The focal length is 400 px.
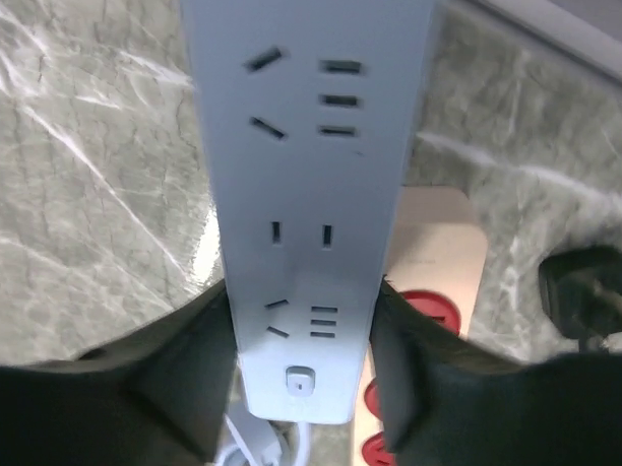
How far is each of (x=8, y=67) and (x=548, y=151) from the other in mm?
201

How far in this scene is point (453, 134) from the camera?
14.8 cm

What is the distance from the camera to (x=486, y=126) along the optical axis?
14.6cm

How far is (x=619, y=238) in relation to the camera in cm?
16.7

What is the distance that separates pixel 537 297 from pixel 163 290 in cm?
17.9

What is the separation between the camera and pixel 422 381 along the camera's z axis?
0.062 metres

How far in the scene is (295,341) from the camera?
0.125m

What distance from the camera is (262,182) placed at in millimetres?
89

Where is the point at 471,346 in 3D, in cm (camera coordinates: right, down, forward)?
(3.3, 2.3, 8.0)

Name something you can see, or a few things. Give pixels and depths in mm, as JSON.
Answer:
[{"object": "pale blue power strip", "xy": [310, 113], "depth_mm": 78}, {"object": "loose black plug", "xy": [584, 296], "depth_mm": 166}]

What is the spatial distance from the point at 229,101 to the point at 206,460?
0.291 feet

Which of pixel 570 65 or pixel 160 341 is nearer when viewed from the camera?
pixel 160 341

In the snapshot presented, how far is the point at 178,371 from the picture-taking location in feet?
0.273

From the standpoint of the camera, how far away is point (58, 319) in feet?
0.685

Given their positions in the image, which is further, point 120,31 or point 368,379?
point 368,379

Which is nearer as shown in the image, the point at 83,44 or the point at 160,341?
the point at 160,341

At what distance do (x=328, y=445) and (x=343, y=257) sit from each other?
0.670 ft

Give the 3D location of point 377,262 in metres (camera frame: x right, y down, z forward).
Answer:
(0.017, 0.008, 0.102)
